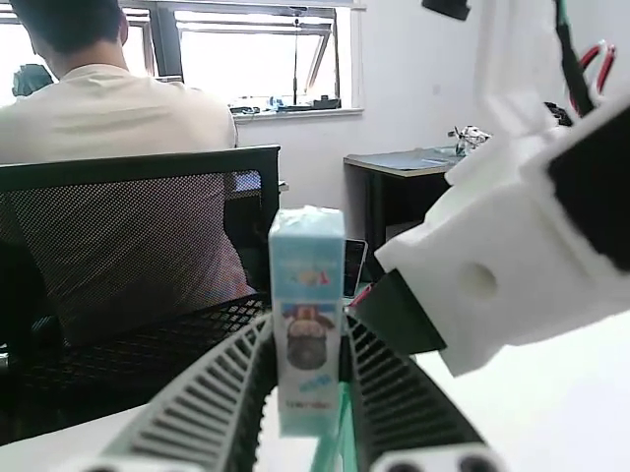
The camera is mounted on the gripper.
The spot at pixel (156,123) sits 70.3 cm from the camera.
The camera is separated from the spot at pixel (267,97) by 222.9 cm.
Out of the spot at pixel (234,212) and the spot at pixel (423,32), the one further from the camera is the spot at pixel (423,32).
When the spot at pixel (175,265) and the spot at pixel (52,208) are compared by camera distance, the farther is the spot at pixel (175,265).
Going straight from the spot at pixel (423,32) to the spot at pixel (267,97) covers 91.7 cm.
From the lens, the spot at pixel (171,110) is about 71.5 cm away.
